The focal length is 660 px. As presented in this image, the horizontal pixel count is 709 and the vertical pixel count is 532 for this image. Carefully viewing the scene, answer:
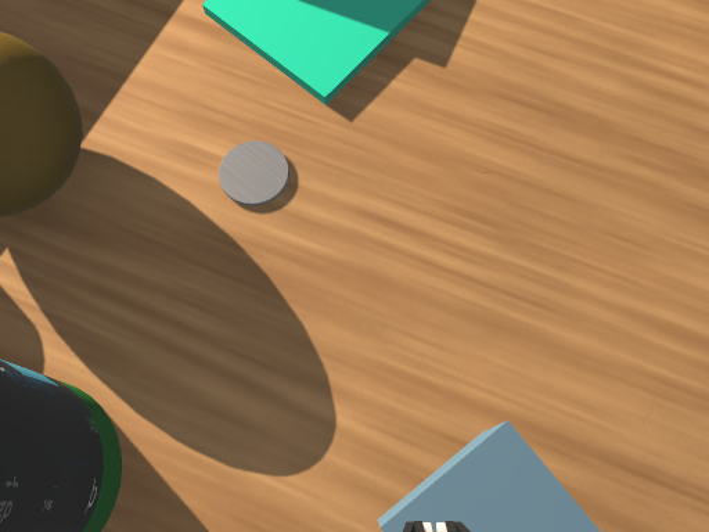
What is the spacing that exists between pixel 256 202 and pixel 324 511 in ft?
0.33

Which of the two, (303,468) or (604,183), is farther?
(604,183)

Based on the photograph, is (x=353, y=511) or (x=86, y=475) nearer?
(x=86, y=475)

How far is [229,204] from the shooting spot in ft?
0.73

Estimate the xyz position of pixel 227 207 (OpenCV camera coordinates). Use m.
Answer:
(-0.043, -0.020, 0.223)

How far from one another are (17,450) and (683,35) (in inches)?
9.83

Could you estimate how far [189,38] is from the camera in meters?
0.24

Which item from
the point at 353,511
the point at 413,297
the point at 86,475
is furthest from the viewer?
the point at 413,297

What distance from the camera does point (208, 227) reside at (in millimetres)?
221

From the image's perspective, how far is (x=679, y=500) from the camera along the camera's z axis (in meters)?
0.19

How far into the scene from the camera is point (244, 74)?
0.24m

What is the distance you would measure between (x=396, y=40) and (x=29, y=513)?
0.622 ft

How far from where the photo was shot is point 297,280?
21.5cm

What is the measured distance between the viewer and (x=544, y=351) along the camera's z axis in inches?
8.12

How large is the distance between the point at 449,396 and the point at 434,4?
0.477 ft

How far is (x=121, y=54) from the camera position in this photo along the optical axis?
24.3cm

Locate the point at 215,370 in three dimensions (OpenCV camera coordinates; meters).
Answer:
(-0.043, 0.032, 0.206)
